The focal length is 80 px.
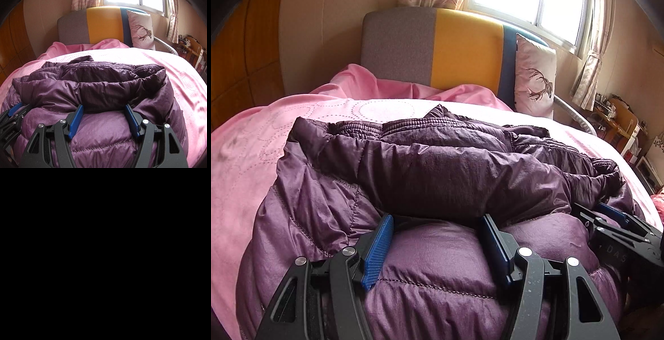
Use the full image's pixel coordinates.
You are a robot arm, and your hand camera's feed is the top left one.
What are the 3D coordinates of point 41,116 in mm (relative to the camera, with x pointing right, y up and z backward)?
(-95, -46, -89)

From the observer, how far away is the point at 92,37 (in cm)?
71.6

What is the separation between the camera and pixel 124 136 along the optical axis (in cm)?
7.2

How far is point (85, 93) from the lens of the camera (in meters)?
0.116

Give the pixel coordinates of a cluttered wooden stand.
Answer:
(190, 49)

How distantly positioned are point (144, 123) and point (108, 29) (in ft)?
2.863

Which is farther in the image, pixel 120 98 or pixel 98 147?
pixel 120 98

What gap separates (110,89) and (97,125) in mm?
53

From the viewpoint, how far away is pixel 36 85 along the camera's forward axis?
0.372 feet

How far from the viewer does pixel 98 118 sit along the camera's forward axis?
10.2 centimetres

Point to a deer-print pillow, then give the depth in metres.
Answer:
[141, 29], 0.587 metres

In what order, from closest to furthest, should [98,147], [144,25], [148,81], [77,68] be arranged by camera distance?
[98,147], [148,81], [77,68], [144,25]

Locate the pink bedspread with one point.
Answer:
(181, 77)

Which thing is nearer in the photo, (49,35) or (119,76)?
(119,76)

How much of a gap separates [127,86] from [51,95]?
4.75 inches

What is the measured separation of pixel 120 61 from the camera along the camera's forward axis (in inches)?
9.76

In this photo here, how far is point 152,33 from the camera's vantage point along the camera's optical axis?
22.86 inches

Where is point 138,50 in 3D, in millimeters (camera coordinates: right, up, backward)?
(153, 159, -299)

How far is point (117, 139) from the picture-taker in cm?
6.8

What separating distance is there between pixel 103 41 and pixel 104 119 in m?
0.771
